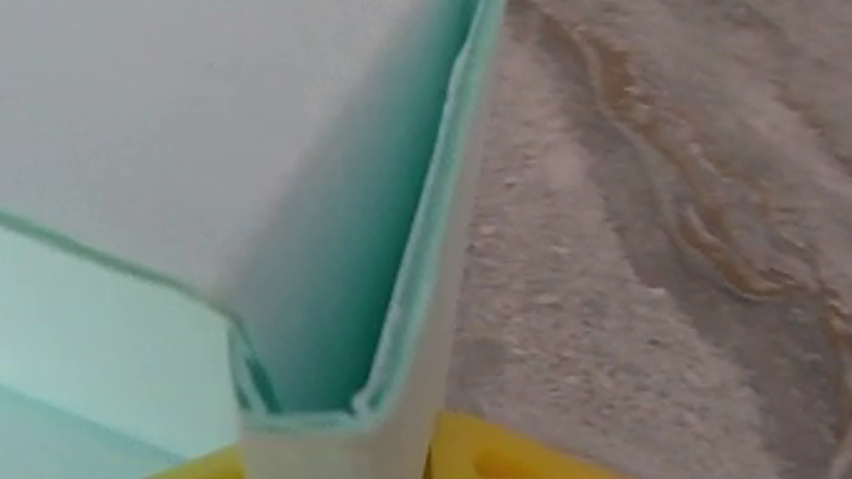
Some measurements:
### If the camera swivels sideways, in which direction, left or right, is the paper box at [6, 164] lost before it is ever centred?
Right

### If this photo were flipped vertically, which side would the paper box at [6, 164] be on, right or left?
Left

